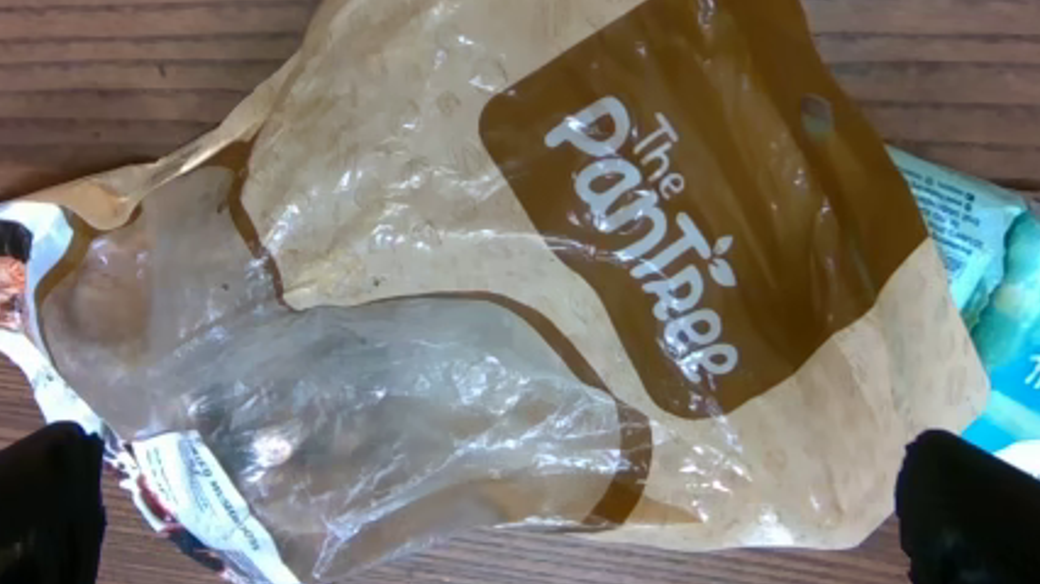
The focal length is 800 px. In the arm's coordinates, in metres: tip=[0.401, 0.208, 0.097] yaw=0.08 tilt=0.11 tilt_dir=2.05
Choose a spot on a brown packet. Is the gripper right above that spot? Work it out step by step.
Brown packet: pixel (518, 289)
Where the gripper would land: (532, 292)
Offset right in the picture ≈ -0.003 m
Offset up in the picture ≈ -0.001 m
Picture right, in the arm's axes = (cos(yaw), sin(yaw)) = (cos(0.08), sin(0.08)) = (0.997, 0.080)
Picture up, in the arm's axes = (-sin(yaw), cos(yaw)) = (-0.080, 0.997)
Move = offset right × picture right + offset up × picture up = -0.003 × (0.997, 0.080) + (-0.001) × (-0.080, 0.997) = (-0.003, -0.001) m
Target = tip + move = (0.401, 0.208) + (-0.003, -0.001) = (0.398, 0.207) m
Distance to move = √((-0.003)² + (-0.001)²) = 0.003 m
Lined up (within 0.02 m)? 0.003 < 0.02, so yes
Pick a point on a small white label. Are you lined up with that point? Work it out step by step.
Small white label: pixel (189, 482)
Where the gripper would land: (532, 292)
Offset right in the picture ≈ -0.083 m
Offset up in the picture ≈ -0.066 m
Picture right, in the arm's axes = (cos(yaw), sin(yaw)) = (cos(0.08), sin(0.08)) = (0.997, 0.080)
Picture up, in the arm's axes = (-sin(yaw), cos(yaw)) = (-0.080, 0.997)
Move = offset right × picture right + offset up × picture up = -0.083 × (0.997, 0.080) + (-0.066) × (-0.080, 0.997) = (-0.077, -0.072) m
Target = tip + move = (0.401, 0.208) + (-0.077, -0.072) = (0.324, 0.136) m
Distance to move = √((-0.077)² + (-0.072)²) = 0.105 m
Lined up (within 0.02 m)? 0.105 ≥ 0.02, so no
